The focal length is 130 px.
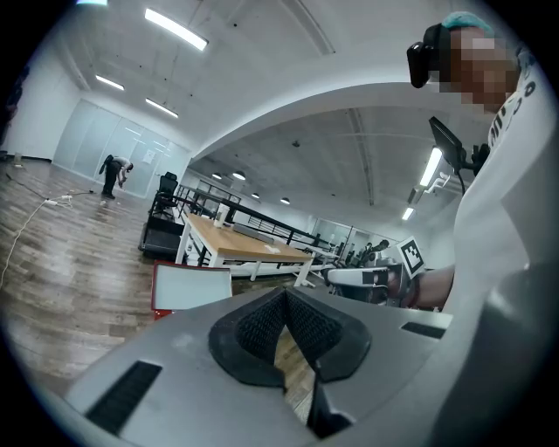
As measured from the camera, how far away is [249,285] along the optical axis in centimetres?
174.8

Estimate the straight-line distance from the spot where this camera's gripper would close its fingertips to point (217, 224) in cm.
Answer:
105.6

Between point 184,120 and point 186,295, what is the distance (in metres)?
6.124

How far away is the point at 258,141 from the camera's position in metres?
4.141

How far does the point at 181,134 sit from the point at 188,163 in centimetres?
118.6

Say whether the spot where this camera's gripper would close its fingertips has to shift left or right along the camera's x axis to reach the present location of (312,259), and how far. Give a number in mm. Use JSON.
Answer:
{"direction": "right", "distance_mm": 355}

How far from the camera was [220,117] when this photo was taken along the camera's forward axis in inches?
126.92

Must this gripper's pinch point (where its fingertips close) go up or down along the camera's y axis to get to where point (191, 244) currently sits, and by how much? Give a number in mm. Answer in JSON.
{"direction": "down", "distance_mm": 273}

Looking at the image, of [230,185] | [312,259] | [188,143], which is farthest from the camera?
[230,185]

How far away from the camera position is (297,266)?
331.1 cm

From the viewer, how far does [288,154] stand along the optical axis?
427.8 centimetres

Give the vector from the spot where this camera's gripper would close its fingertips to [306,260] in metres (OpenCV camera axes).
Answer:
(0.255, 0.365, 1.288)

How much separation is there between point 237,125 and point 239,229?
1.977 meters

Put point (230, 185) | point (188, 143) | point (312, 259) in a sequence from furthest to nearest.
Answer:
point (230, 185) → point (188, 143) → point (312, 259)

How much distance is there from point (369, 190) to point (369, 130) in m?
2.659

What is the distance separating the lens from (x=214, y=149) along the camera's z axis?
303.2 centimetres

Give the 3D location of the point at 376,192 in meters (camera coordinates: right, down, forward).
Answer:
(3.453, -1.098, 4.216)

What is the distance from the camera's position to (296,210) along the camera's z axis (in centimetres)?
585.0

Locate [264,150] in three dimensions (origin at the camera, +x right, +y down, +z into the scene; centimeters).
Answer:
(-66.3, -267.6, 455.1)

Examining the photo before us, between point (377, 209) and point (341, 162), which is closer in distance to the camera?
point (341, 162)

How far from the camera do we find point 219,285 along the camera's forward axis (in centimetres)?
57.3

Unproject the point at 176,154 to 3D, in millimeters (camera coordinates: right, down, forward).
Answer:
(-4019, -2616, 3943)

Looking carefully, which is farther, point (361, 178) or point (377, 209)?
point (377, 209)

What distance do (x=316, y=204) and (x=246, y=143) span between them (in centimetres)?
378.5

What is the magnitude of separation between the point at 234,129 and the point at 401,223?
626.8cm

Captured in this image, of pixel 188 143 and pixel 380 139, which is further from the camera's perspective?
pixel 188 143

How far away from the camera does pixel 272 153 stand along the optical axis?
14.950ft
